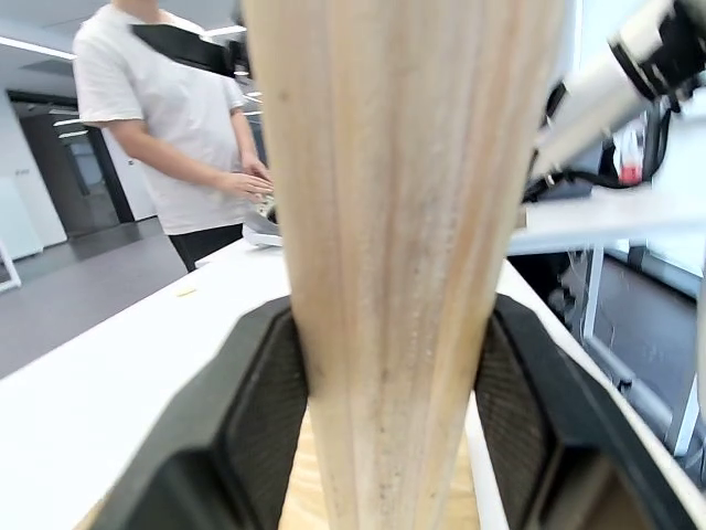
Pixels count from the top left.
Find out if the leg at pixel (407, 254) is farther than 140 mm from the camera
Nope.
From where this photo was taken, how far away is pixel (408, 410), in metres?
0.079 m.
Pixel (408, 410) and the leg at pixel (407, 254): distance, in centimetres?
4.0 cm.
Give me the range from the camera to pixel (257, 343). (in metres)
0.065 m.
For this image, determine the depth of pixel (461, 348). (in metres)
0.074 m.
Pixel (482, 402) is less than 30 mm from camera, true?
Nope.
